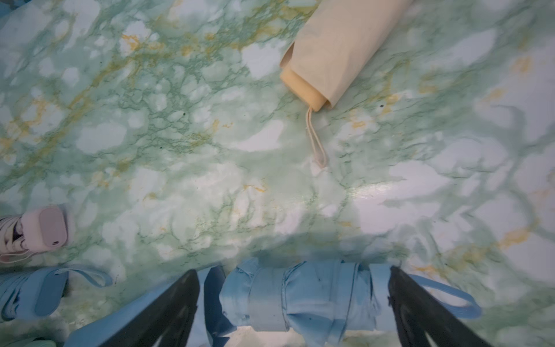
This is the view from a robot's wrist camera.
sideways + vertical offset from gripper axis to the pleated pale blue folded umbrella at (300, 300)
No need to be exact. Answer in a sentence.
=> Correction is 0.01 m right and 0.07 m down.
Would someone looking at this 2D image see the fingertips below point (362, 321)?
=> No.
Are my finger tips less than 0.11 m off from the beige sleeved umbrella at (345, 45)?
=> No
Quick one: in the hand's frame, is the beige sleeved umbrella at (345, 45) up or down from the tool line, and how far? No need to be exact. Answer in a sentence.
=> Move 0.10 m up.
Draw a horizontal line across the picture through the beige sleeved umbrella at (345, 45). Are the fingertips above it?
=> No.
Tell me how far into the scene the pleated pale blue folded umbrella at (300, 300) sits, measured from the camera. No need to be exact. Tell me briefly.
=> Close to 0.16 m.
